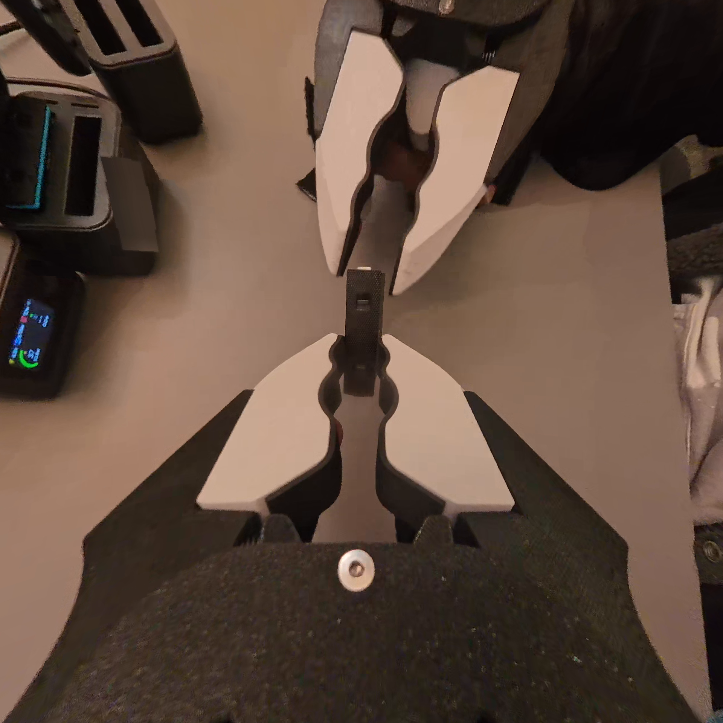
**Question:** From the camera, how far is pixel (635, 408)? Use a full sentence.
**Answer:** In camera coordinates, pixel (635, 408) has a depth of 23.5 centimetres.

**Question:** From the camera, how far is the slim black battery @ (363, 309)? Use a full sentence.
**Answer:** In camera coordinates, the slim black battery @ (363, 309) has a depth of 13.0 centimetres.

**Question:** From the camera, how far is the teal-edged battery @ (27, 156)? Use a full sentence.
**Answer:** In camera coordinates, the teal-edged battery @ (27, 156) has a depth of 14.0 centimetres.

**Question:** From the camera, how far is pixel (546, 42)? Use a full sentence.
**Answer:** In camera coordinates, pixel (546, 42) has a depth of 11.5 centimetres.

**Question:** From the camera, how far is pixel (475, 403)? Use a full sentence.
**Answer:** In camera coordinates, pixel (475, 403) has a depth of 9.0 centimetres.

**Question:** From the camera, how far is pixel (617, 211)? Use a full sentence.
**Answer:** In camera coordinates, pixel (617, 211) has a depth of 27.1 centimetres.

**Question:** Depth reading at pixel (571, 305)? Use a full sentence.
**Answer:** Seen from the camera, pixel (571, 305) lies at a depth of 24.4 centimetres.

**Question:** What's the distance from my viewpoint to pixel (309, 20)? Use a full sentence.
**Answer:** The camera's distance to pixel (309, 20) comes out to 25.2 centimetres.

